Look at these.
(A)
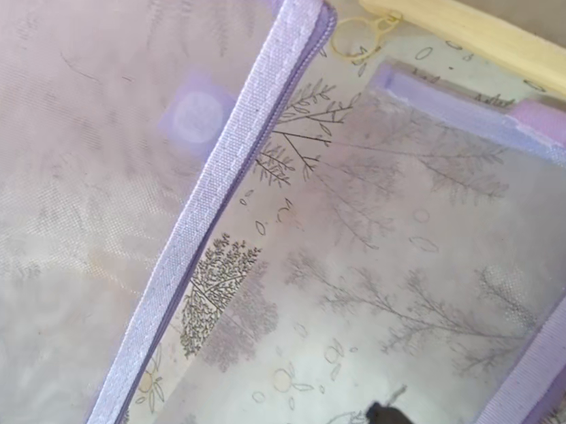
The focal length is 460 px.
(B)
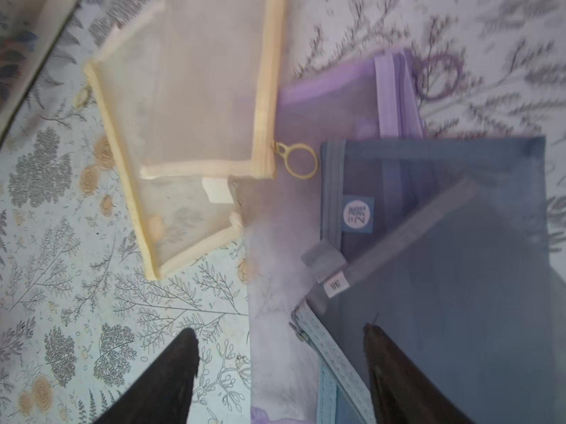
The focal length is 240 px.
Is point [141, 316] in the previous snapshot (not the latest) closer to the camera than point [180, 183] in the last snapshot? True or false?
true
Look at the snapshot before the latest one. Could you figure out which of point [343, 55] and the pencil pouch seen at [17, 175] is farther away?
point [343, 55]
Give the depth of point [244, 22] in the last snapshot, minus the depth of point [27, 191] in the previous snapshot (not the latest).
87mm
